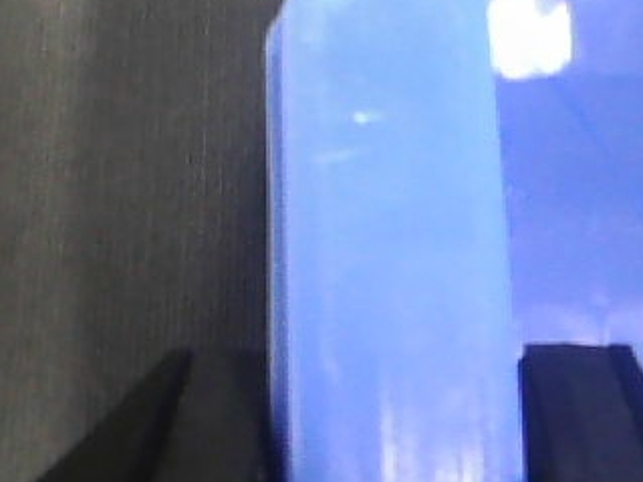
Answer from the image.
**Looking at this photo, would you say pixel (83, 347) is nearer to the camera than pixel (563, 474)?**
no

**How far from the camera would you say pixel (250, 319) is?**
roughly 0.289 metres

**How much distance separates the camera from pixel (192, 204)?**
roughly 0.297 metres

**What's the distance from my viewpoint to pixel (529, 265)?**
roughly 0.268 metres

**What's the distance from my viewpoint to pixel (158, 93)?**
roughly 0.304 metres

**0.53 metres: is pixel (599, 261) farther than that from the camera?**
no

